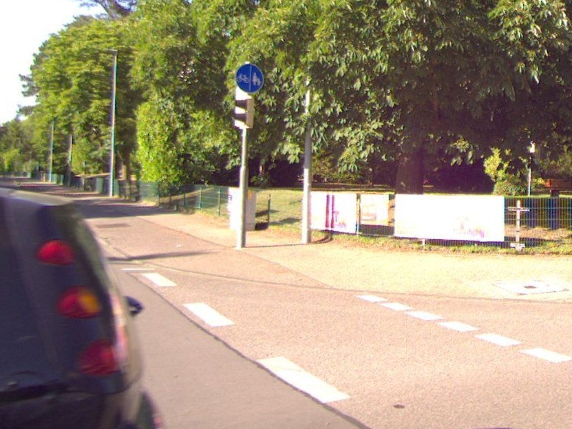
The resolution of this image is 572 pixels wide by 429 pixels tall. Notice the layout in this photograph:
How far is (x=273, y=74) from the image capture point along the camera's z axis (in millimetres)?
16148

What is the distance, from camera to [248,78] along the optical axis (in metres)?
14.6

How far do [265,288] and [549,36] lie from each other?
220 inches

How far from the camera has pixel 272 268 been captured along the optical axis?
11.0 meters

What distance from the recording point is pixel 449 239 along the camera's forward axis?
41.4 ft

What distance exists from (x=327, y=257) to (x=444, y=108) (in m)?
3.66

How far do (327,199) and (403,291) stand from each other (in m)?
6.84

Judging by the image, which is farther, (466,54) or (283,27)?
(283,27)

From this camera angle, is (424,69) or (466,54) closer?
(466,54)

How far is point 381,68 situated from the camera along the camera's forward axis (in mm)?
12452

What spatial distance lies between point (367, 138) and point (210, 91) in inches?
258

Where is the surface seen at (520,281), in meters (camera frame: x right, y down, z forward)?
(3.23, 0.93, 9.08)

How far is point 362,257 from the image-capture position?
11617 mm

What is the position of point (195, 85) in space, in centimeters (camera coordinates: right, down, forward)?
(-243, -344, 1973)

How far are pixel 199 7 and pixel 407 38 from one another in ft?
24.3

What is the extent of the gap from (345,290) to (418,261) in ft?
8.24

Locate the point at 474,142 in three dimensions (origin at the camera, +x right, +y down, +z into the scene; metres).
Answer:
(3.58, -1.32, 12.58)

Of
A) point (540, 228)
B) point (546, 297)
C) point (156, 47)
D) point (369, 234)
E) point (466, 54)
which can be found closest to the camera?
point (546, 297)

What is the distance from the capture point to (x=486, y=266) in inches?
402

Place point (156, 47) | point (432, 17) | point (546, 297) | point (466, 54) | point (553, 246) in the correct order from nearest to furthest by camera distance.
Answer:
point (546, 297) < point (432, 17) < point (466, 54) < point (553, 246) < point (156, 47)

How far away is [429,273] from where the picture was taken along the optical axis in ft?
32.8

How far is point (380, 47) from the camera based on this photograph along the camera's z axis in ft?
34.3

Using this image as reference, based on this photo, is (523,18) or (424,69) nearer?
(523,18)
